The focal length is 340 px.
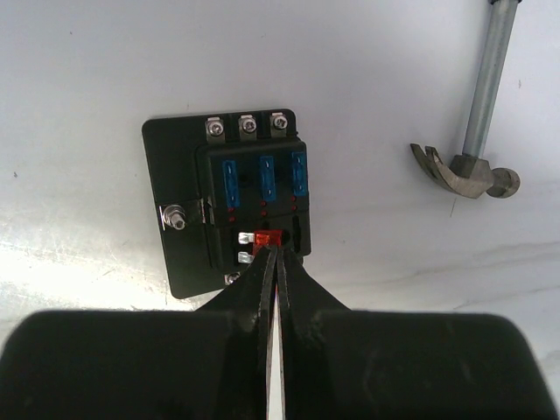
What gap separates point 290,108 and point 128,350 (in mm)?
153

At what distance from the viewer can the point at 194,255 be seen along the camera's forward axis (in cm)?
16.2

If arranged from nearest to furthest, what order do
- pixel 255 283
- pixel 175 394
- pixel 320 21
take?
1. pixel 175 394
2. pixel 255 283
3. pixel 320 21

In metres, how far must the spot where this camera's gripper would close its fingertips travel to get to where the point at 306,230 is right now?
0.026

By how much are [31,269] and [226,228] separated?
0.084m

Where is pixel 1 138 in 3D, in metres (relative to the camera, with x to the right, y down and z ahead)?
(-0.107, -0.028, 0.129)

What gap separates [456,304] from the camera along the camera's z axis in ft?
0.840

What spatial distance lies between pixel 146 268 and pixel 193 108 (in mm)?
77

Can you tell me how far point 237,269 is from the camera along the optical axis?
159 mm

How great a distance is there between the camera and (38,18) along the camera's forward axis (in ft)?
0.409

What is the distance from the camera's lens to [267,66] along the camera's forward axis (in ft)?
0.523

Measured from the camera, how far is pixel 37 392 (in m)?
0.029

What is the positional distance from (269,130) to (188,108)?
0.037 m

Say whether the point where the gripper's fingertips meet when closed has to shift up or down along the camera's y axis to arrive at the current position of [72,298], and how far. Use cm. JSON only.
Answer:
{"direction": "down", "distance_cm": 2.1}

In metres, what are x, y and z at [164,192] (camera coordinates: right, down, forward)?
(-0.052, -0.009, 0.152)

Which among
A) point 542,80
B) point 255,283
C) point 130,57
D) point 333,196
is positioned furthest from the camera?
point 542,80

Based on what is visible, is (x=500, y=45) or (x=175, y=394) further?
(x=500, y=45)

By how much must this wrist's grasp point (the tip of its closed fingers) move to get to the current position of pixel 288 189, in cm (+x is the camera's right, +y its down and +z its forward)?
(0.8, -2.8, 0.6)

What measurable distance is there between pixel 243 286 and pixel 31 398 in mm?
68

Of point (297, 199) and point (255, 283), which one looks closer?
point (255, 283)

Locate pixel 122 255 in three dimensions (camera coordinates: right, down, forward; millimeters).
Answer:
(-73, 20, 157)

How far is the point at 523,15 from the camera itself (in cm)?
20.8

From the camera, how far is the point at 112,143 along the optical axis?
0.472 ft

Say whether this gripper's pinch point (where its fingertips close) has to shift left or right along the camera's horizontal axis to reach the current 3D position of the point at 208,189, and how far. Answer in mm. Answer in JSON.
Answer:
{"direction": "left", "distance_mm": 26}

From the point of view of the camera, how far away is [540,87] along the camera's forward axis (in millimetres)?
229

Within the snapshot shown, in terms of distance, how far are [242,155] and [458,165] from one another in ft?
0.459

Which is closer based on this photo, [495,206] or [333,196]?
[333,196]
